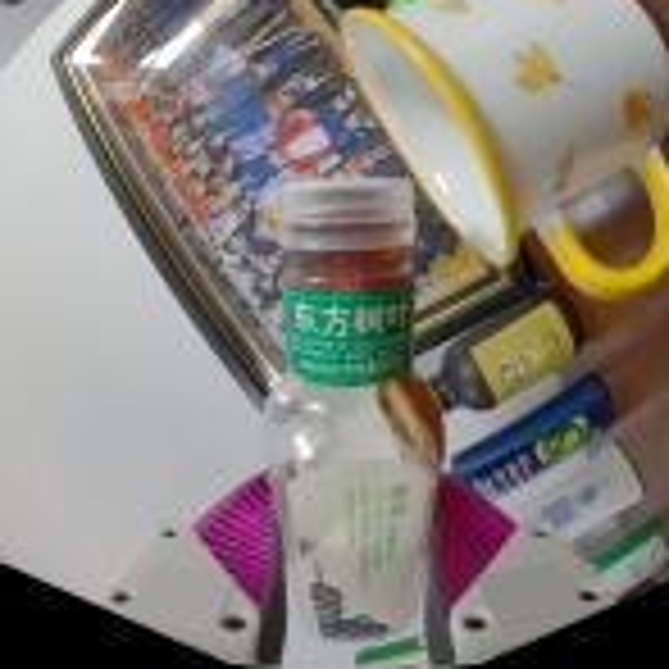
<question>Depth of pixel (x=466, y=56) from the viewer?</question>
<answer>69 mm.</answer>
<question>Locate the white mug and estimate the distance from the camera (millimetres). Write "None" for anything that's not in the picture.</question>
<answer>(x=539, y=97), 72 mm</answer>
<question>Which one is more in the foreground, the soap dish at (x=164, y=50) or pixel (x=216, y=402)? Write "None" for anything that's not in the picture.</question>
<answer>None</answer>
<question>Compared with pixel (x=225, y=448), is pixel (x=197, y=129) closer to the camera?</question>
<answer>Yes.</answer>
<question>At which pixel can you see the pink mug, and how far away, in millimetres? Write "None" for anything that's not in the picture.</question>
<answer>None</answer>
